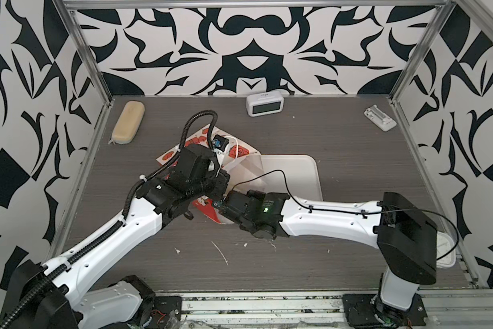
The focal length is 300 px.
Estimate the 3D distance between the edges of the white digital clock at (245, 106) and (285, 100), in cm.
15.2
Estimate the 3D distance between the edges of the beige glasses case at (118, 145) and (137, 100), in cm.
18.6
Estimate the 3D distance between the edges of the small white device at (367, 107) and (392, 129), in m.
0.120
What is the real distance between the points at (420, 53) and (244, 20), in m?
0.647
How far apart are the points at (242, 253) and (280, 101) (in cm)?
55.3
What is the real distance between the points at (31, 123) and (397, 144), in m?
1.201
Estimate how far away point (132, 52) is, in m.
1.116
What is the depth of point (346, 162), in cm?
103.7
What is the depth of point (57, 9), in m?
0.954
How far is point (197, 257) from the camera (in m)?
0.850
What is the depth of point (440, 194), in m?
1.008
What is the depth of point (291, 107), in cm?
118.2
